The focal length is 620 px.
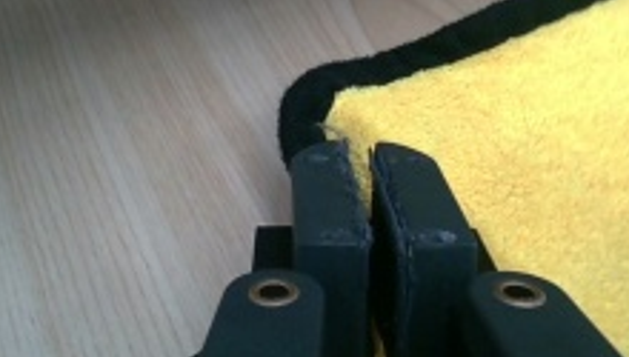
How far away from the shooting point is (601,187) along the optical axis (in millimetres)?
110

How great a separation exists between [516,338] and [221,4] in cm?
13.2

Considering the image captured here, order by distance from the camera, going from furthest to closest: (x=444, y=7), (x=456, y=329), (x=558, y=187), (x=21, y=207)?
1. (x=444, y=7)
2. (x=21, y=207)
3. (x=558, y=187)
4. (x=456, y=329)

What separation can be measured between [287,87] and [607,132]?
7.2cm

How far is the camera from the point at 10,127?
0.147 m

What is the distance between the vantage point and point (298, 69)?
0.507 ft

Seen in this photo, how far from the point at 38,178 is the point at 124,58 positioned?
39 mm

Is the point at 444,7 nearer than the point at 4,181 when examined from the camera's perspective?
No

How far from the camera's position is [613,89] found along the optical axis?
0.128 meters

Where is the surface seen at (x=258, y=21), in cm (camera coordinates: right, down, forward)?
(-1.5, -4.2, 16.4)

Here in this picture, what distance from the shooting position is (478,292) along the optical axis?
2.77 inches

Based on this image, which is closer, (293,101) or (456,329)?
(456,329)

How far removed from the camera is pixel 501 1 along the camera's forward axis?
0.154 m

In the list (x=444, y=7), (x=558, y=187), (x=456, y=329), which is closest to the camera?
(x=456, y=329)

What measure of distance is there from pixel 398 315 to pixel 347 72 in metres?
0.074

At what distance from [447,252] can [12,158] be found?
0.110 meters

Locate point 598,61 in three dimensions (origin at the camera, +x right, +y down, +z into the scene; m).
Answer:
(0.062, -0.026, 0.134)

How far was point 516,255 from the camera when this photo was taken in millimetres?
100

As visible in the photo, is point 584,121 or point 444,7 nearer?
point 584,121

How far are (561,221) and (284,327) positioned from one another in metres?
0.061

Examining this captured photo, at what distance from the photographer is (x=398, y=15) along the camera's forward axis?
6.46 inches

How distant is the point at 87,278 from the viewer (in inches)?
4.96

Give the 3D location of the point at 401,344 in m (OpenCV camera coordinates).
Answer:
(0.011, 0.020, 0.078)
